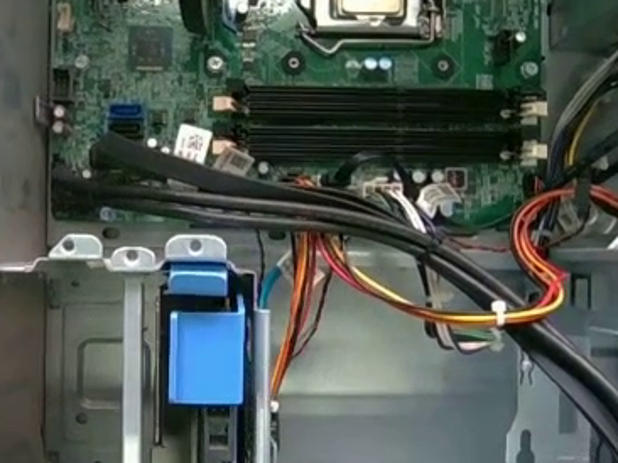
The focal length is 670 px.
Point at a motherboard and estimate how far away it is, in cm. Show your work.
Position in the image: (281, 9)
Edges: (54, 33), (541, 33)
Size in the image = 541 - 54 = 487 px
True size ≈ 24.6 cm
Distance from the camera = focal length × true size / size in the image = 670 × 24.6 / 487 = 33.8 cm
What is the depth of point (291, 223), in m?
0.266
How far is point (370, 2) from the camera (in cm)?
33.1
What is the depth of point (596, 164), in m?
0.330
